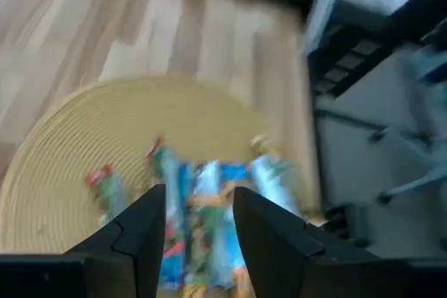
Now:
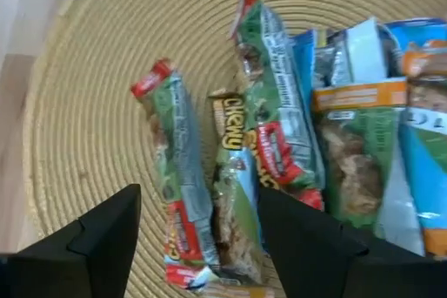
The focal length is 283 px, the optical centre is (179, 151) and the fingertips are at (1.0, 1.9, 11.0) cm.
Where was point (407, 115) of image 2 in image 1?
[221, 213]
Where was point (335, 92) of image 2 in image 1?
[194, 197]
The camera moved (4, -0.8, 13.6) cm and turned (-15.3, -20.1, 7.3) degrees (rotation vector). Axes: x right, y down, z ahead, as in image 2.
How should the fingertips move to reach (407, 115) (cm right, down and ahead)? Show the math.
In image 1: (221, 213)
Lens distortion: small
Corrected for the turn = (221, 213) rotated by (15.3, 20.1, -7.3) degrees = (335, 125)
Parallax in x = 335 - 407 = -72 px
Pixels from centre = 335 - 179 = 156 px
Depth = (focal length * move right - pixels from centre * move ahead) / parallax = (283 * 4 - 156 * 13.6) / (-72) = (1132 - 2121.6) / (-72) = -989.6 / (-72) = 13.7 cm
Right of the camera: about 11.2 cm
Down from the camera: about -1.8 cm
Offset = (right, down, depth) - fingertips = (11.2, -1.8, 13.7) - (1.0, 1.9, 11.0) = (10.2, -3.7, 2.7) cm
Would the fingertips close on that exact spot? no
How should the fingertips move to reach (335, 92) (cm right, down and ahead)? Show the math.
In image 1: (194, 197)
Lens distortion: small
Corrected for the turn = (194, 197) rotated by (15.3, 20.1, -7.3) degrees = (301, 112)
Parallax in x = 301 - 335 = -34 px
Pixels from centre = 301 - 179 = 122 px
Depth = (focal length * move right - pixels from centre * move ahead) / parallax = (283 * 4 - 122 * 13.6) / (-34) = (1132 - 1659.2) / (-34) = -527.2 / (-34) = 15.5 cm
Right of the camera = (x - centre x) * depth / focal length = (335 - 179) * 15.5 / 283 = 8.5 cm
Down from the camera = (y - centre y) * depth / focal length = (92 - 151) * 15.5 / 283 = -3.2 cm
Offset = (right, down, depth) - fingertips = (8.5, -3.2, 15.5) - (1.0, 1.9, 11.0) = (7.5, -5.1, 4.5) cm
Would the fingertips close on that exact spot? no
